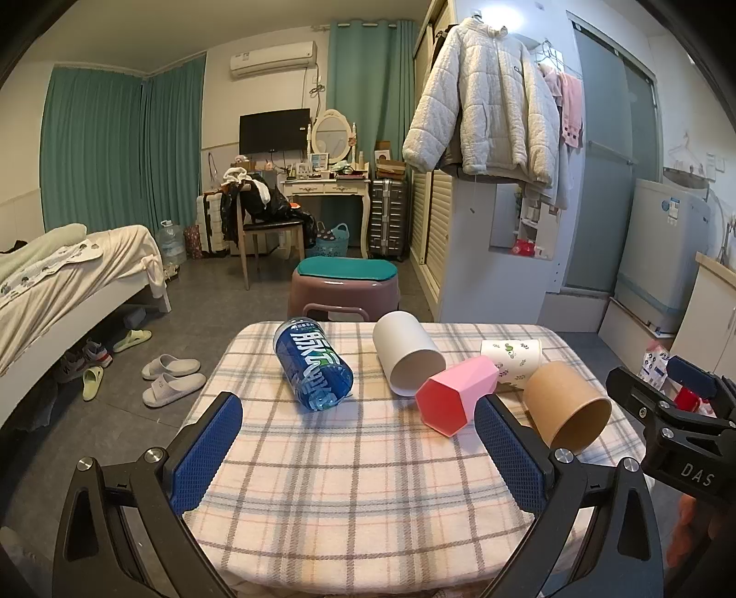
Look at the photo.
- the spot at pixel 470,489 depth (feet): 0.7
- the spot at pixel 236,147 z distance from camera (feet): 7.8
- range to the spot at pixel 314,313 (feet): 2.7
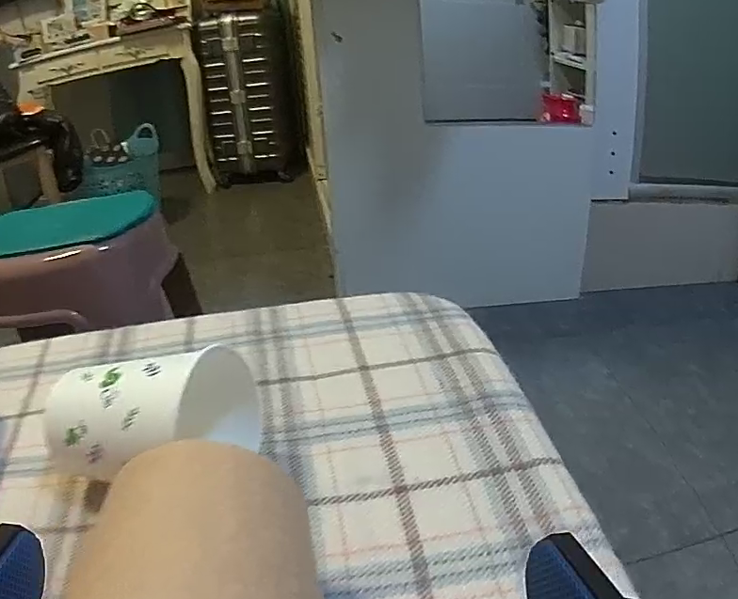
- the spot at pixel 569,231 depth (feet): 4.4
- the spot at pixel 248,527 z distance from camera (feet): 0.5
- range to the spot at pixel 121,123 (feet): 7.5
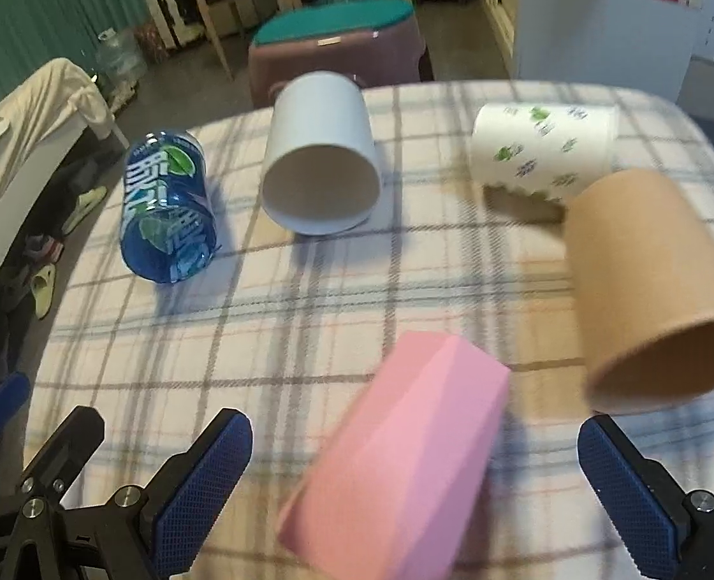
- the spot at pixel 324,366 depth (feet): 0.7
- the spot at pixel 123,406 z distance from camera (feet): 0.7
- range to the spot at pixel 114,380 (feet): 0.8
